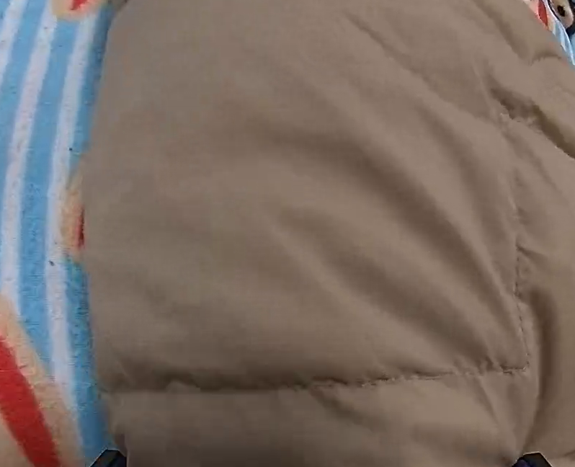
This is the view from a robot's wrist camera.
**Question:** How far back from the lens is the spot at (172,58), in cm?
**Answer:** 9.5 centimetres

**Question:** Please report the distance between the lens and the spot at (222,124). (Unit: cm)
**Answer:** 8.7 centimetres

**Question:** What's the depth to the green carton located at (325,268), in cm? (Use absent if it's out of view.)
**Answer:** absent

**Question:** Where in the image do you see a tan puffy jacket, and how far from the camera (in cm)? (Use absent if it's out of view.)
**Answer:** (352,266), 8.0 centimetres

